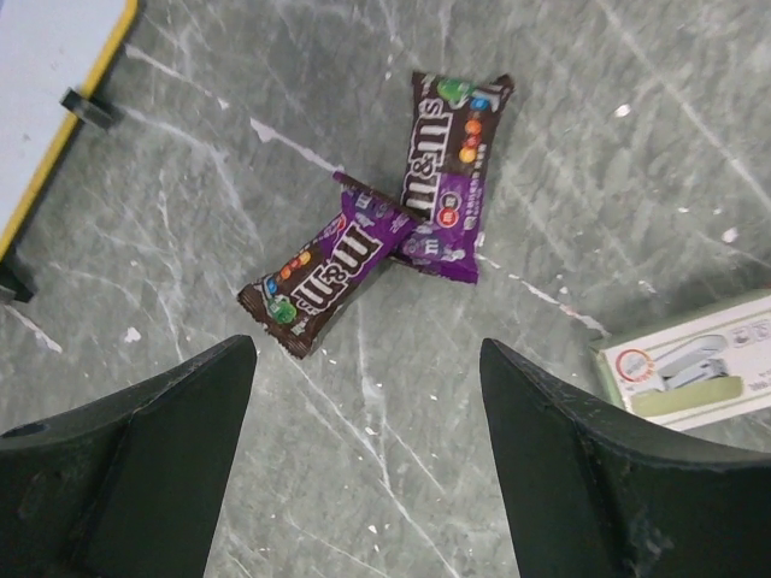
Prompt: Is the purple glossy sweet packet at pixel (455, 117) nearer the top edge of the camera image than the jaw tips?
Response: Yep.

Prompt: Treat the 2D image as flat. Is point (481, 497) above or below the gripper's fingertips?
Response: Below.

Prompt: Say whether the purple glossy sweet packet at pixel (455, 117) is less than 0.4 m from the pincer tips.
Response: Yep.

